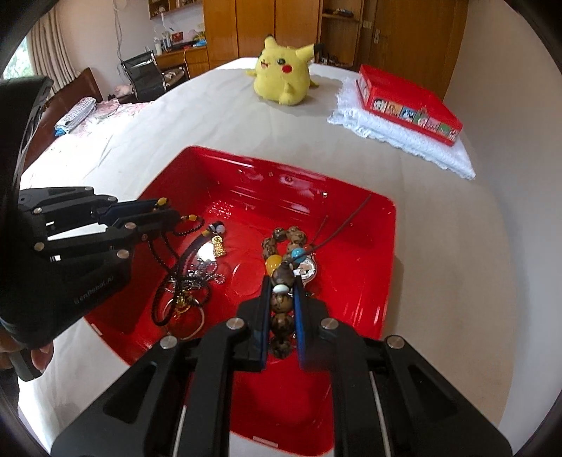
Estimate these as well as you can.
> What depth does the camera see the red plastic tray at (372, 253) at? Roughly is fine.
216 mm.
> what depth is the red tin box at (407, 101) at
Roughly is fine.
323 mm.
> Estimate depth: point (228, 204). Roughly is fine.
265 mm.
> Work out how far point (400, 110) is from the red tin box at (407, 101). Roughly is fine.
28 mm.
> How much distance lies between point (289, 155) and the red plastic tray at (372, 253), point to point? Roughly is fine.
195 mm.
